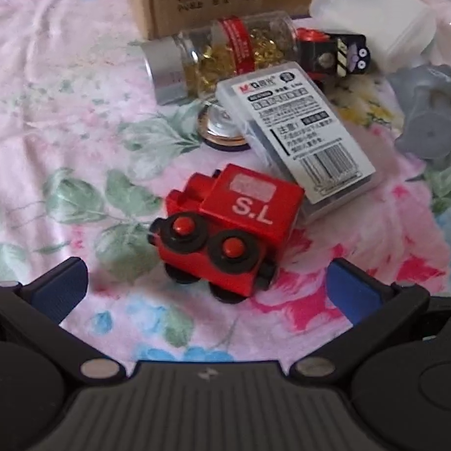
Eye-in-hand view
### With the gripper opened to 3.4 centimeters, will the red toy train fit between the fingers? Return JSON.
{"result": false}

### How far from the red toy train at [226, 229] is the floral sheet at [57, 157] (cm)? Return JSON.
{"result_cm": 11.8}

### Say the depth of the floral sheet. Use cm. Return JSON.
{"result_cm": 20.1}

